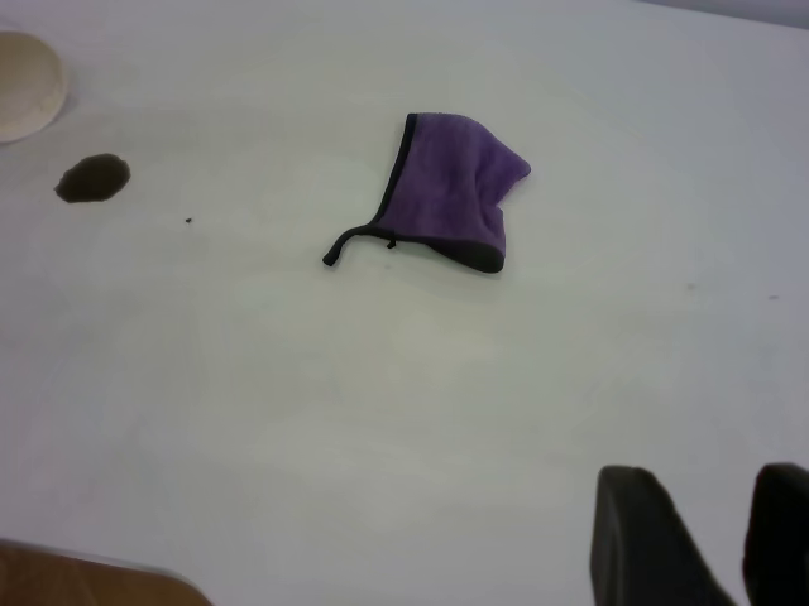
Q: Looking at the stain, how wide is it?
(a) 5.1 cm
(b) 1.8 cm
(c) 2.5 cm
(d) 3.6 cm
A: (a) 5.1 cm
